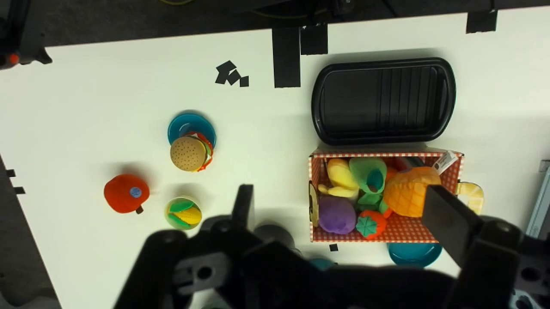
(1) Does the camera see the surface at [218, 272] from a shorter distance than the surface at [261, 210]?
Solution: Yep.
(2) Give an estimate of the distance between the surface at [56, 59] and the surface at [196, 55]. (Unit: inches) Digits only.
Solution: 10.8
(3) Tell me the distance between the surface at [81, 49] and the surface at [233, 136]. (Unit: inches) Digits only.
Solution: 13.0
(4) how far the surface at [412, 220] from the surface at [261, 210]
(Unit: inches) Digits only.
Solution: 12.4
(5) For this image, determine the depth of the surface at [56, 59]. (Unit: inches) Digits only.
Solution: 24.1
